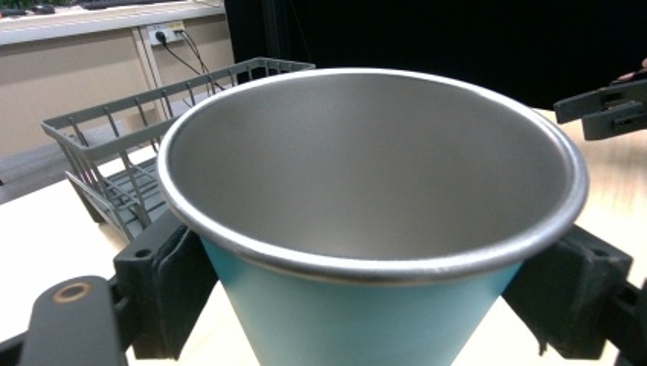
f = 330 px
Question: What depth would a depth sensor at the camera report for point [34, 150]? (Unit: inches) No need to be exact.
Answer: 77 in

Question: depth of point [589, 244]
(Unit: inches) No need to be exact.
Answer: 3 in

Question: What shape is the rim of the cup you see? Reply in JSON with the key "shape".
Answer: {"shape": "round"}

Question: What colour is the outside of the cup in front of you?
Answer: Light blue

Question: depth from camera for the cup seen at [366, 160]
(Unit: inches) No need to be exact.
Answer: 5 in

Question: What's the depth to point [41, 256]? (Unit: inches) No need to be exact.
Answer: 11 in

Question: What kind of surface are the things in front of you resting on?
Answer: They are on a light-coloured tabletop.

